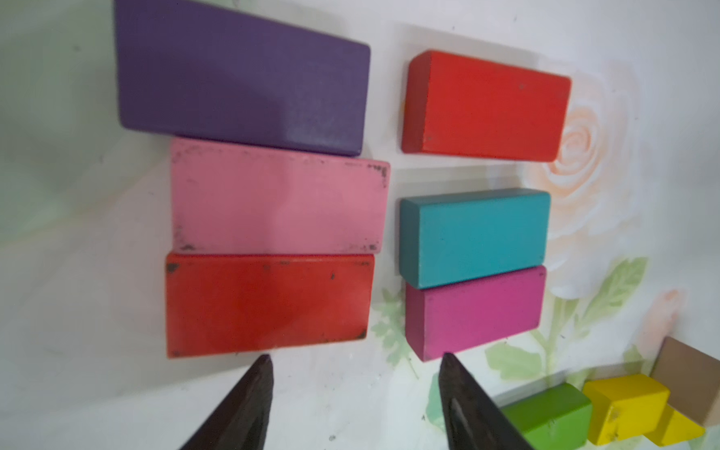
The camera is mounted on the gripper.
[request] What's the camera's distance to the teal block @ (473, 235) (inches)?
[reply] 4.0
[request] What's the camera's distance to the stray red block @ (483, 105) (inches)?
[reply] 3.6
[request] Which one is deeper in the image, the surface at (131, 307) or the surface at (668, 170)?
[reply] surface at (668, 170)
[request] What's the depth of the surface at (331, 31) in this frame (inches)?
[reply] 3.3
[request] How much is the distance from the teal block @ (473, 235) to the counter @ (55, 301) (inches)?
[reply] 5.3
